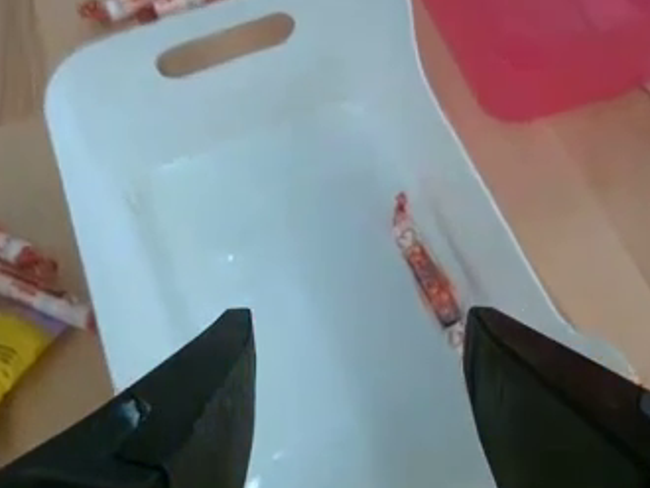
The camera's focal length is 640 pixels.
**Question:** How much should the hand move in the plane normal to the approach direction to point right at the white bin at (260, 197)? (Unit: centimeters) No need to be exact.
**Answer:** left 4; down 3

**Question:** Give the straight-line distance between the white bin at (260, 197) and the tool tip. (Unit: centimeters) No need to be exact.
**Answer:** 19

